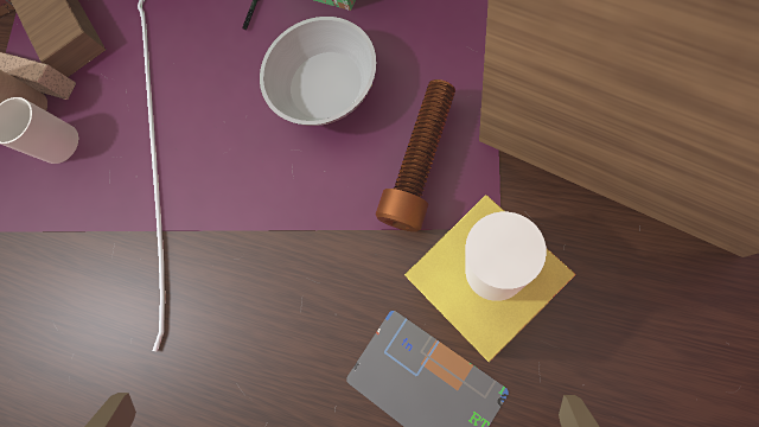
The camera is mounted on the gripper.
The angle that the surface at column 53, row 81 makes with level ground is 90 deg.
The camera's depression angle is 72 deg.
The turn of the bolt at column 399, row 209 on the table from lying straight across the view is 71 deg.
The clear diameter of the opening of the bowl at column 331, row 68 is 7.9 cm.
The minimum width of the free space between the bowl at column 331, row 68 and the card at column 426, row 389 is 13.2 cm.
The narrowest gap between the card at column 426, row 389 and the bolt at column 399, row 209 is 5.2 cm.
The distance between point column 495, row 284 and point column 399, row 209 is 11.8 cm.
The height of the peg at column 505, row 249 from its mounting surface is 6.2 cm.
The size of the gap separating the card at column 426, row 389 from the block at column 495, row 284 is 0.8 cm.
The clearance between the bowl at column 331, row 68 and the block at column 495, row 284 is 11.0 cm.
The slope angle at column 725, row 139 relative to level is 90 deg.
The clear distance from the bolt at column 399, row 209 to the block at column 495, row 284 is 2.2 cm.
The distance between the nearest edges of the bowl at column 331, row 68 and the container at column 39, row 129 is 16.9 cm.
